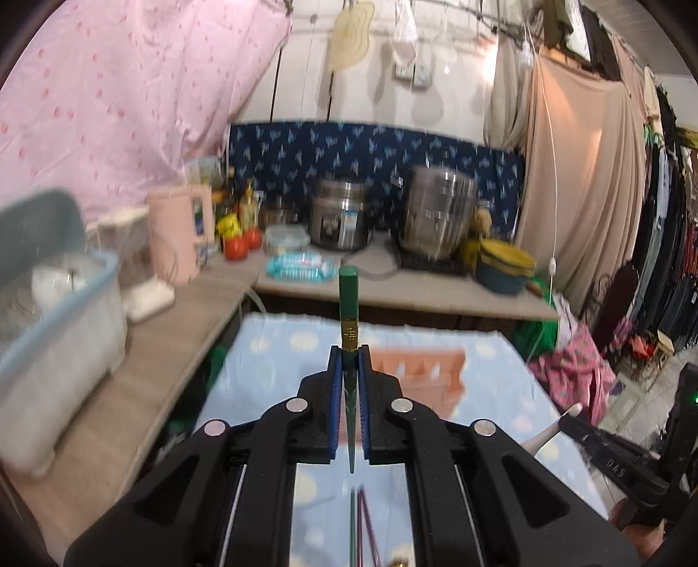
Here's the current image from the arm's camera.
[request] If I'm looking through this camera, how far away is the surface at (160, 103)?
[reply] 21.1 in
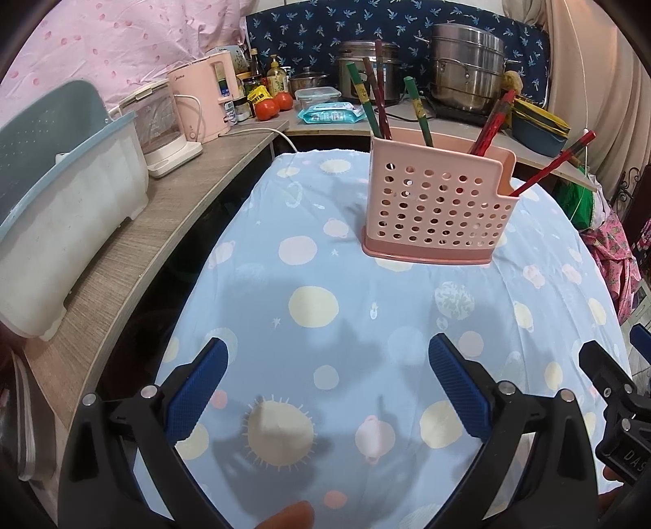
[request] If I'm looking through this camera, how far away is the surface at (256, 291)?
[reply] 11.2 in
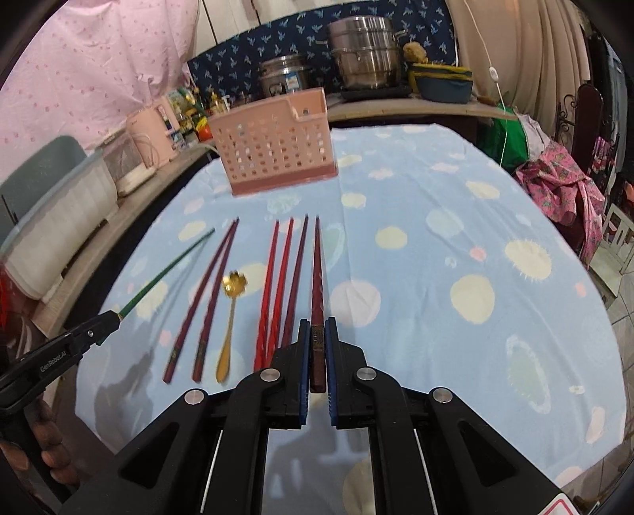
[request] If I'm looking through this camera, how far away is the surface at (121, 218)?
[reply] 16.7 in
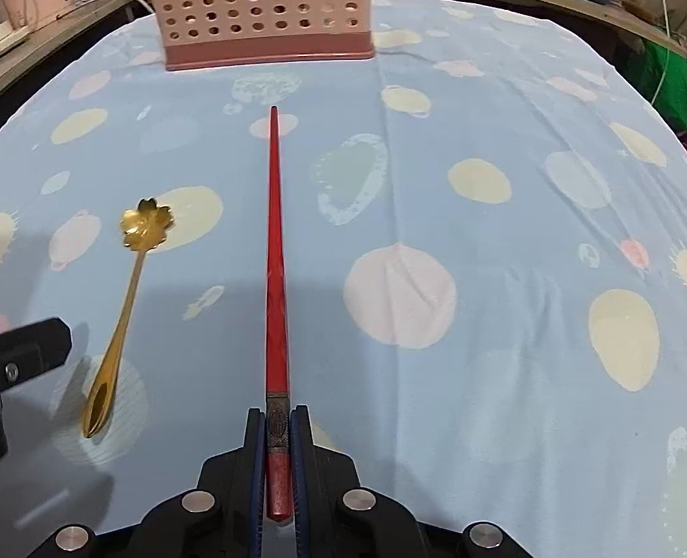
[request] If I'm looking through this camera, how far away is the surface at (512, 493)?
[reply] 4.5 in
